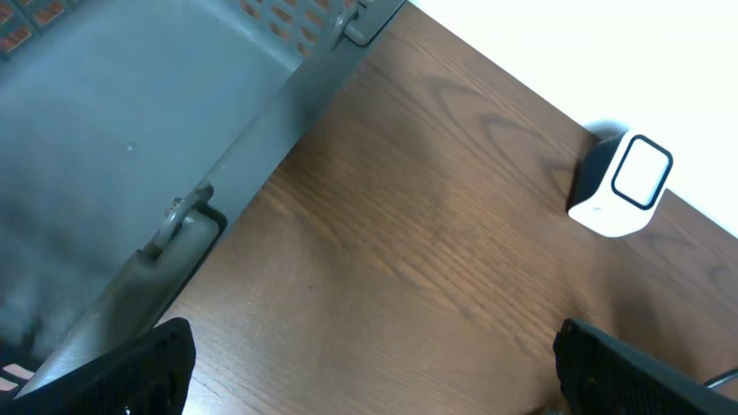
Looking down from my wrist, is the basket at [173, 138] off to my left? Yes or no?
yes
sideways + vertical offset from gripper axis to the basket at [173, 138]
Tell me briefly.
You'd move 203 millimetres to the left and 32 millimetres down.
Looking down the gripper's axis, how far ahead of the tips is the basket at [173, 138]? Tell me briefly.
302 millimetres.
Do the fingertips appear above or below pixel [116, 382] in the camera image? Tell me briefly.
The fingertips appear above pixel [116, 382] in the camera image.
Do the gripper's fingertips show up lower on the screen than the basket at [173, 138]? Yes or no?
Yes.
